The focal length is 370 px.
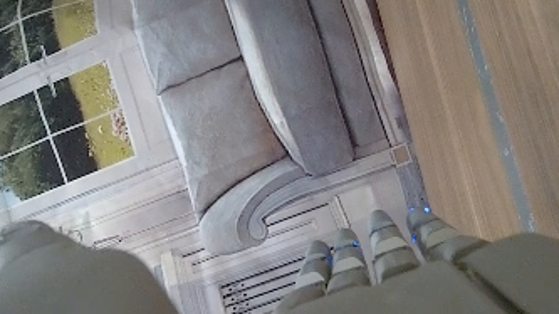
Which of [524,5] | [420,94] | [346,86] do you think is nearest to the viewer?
[524,5]

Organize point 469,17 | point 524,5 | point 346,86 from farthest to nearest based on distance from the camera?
point 346,86, point 469,17, point 524,5

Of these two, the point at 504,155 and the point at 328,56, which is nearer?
the point at 504,155

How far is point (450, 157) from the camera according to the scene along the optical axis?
0.387 m

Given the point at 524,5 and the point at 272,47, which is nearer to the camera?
the point at 524,5

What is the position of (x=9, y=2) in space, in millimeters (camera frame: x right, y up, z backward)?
(-460, 239, -662)

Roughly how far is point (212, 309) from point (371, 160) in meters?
0.303

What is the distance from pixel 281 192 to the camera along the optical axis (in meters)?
0.548

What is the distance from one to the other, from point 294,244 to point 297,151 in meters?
0.124

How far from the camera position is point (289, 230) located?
53.5 centimetres

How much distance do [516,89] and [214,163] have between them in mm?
423

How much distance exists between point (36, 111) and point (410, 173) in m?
0.592

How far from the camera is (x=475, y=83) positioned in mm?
296

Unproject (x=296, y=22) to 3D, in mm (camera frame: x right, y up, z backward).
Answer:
(26, 184, -582)

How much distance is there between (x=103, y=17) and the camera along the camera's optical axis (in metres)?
0.625

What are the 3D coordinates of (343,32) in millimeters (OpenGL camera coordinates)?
(96, 169, -576)

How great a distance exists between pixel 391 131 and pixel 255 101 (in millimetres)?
206

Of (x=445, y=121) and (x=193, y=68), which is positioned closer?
(x=445, y=121)

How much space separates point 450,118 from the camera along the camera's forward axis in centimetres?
36.5

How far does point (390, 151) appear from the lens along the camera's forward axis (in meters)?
0.539

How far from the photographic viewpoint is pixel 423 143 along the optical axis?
0.474m

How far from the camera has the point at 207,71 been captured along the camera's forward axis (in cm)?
58.7

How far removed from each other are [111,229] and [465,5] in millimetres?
542
